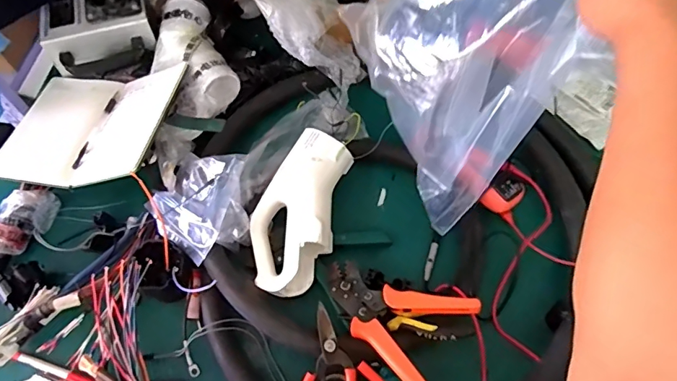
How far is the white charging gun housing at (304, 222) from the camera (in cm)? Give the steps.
Edges: (341, 143), (260, 289)
Physical size: about 22.6 cm
Size in the image = sqrt((341 - 260)^2 + (289 - 143)^2) = 167 px
Focal length: about 460 px
Distance = focal length * physical size / size in the image = 460 * 22.6 / 167 = 62.3 cm
